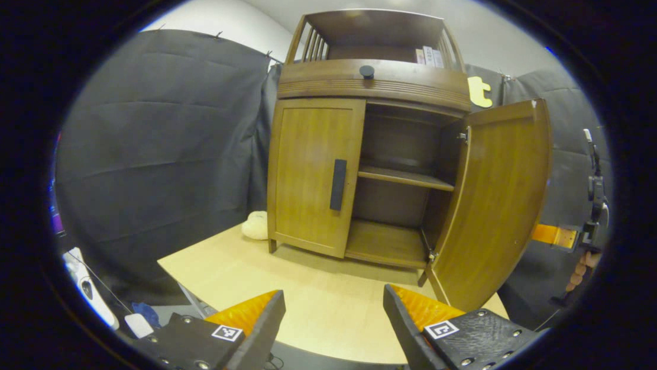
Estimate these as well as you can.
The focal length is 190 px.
| depth order point (250, 159) vs point (319, 296) - farther | Point (250, 159). |
| point (459, 97) depth value | 360 mm. |
| the table at (315, 309) z distance from camera | 405 mm. |
| range the table at (315, 309) to point (353, 101) | 645 mm. |
| depth of point (368, 311) | 408 mm. |
